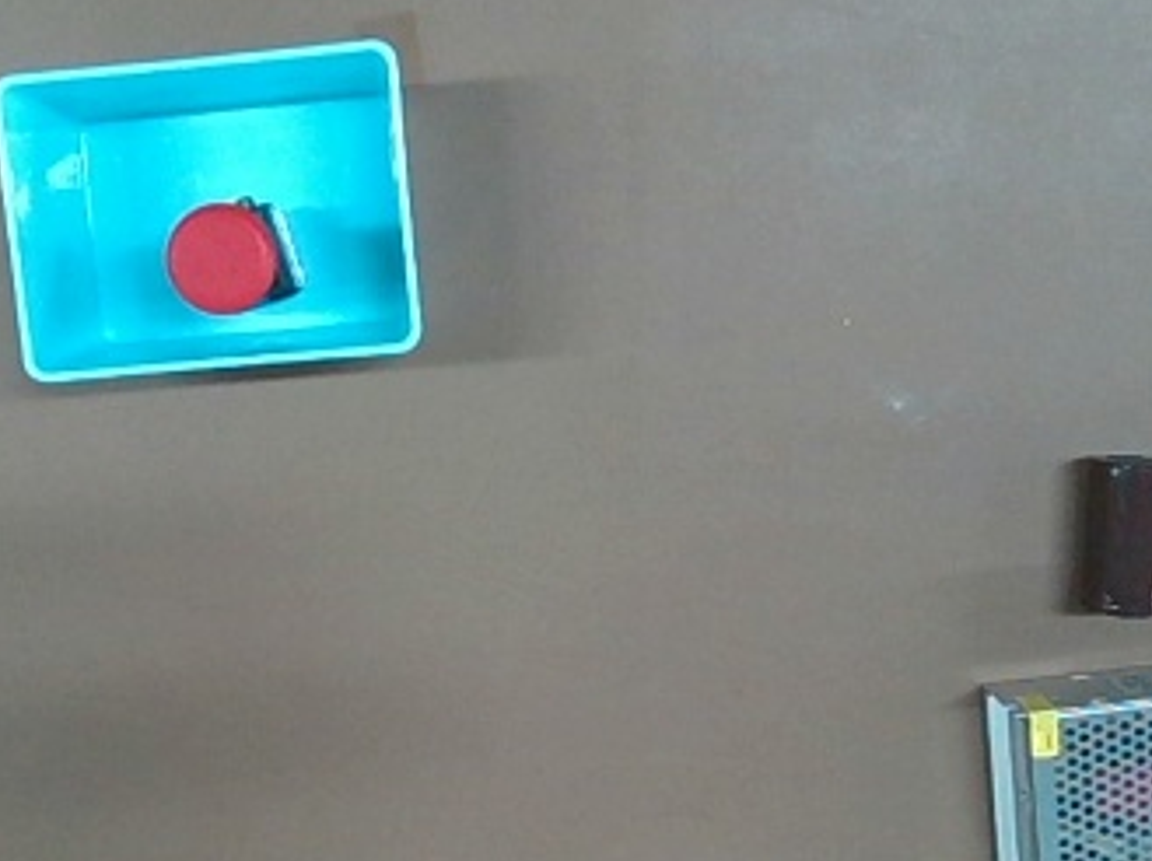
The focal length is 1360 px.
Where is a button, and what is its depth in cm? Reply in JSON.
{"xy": [222, 253], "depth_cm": 47.4}
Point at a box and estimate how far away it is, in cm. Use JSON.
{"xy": [71, 162], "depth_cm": 53.3}
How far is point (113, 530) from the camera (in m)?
0.567
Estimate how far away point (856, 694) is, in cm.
56.4
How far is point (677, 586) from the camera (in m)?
0.561
